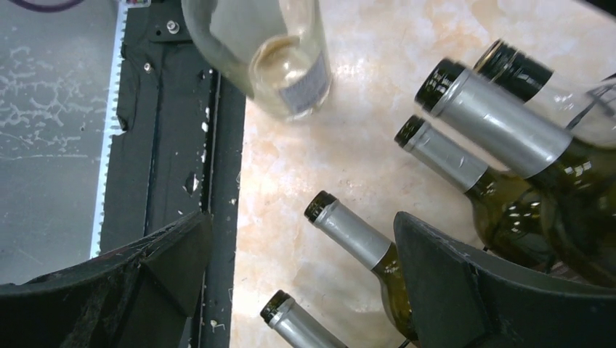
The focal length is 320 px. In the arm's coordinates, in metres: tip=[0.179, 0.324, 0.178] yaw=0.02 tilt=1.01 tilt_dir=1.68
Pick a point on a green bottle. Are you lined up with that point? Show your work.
Green bottle: at (332, 217)
Where the gripper would land if lowered vertically: (320, 219)
Gap right in the picture: about 0.010 m
Gap up in the picture: about 0.001 m
Picture right, in the arm's axes = (cos(yaw), sin(yaw)) = (cos(0.02), sin(0.02)) = (1.000, 0.020)
Picture up, in the arm's axes = (-sin(yaw), cos(yaw)) = (-0.020, 1.000)
Move = gap right * picture right + gap up * picture up = 0.010 * (1.000, 0.020) + 0.001 * (-0.020, 1.000) = (0.010, 0.001) m
New position = tip + move = (0.179, 0.324) + (0.010, 0.001) = (0.189, 0.325) m
Distance to move = sqrt(0.010^2 + 0.001^2) = 0.010 m
Lined up (within 0.02 m)? 0.010 < 0.02, so yes
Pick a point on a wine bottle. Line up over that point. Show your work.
Wine bottle: at (565, 167)
Where the gripper would land if lowered vertically: (320, 219)
Gap right in the picture: about 0.120 m
Gap up in the picture: about 0.024 m
Picture right, in the arm's axes = (cos(yaw), sin(yaw)) = (cos(0.02), sin(0.02)) = (1.000, 0.020)
Picture up, in the arm's axes = (-sin(yaw), cos(yaw)) = (-0.020, 1.000)
Move = gap right * picture right + gap up * picture up = 0.120 * (1.000, 0.020) + 0.024 * (-0.020, 1.000) = (0.120, 0.026) m
New position = tip + move = (0.179, 0.324) + (0.120, 0.026) = (0.299, 0.350) m
Distance to move = sqrt(0.120^2 + 0.026^2) = 0.123 m
Lined up already (within 0.02 m)? 0.123 >= 0.02, so no
